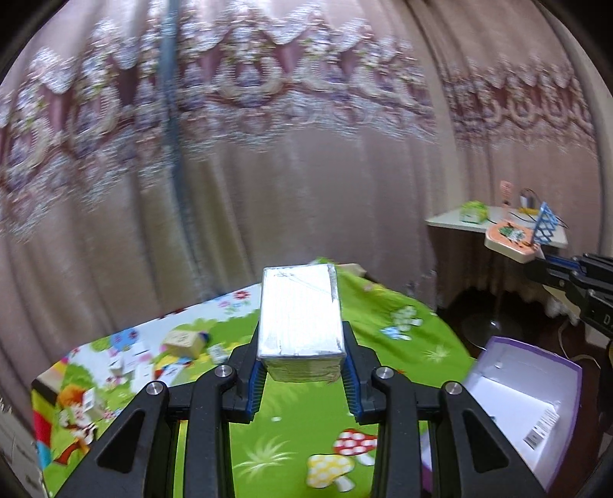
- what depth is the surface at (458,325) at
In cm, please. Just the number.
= 120.4
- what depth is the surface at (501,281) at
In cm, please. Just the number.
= 96.9
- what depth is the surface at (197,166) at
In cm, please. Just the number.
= 53.1
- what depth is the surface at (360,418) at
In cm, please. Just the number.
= 6.2
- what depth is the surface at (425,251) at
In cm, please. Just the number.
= 100.7
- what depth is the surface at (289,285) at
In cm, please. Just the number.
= 10.0
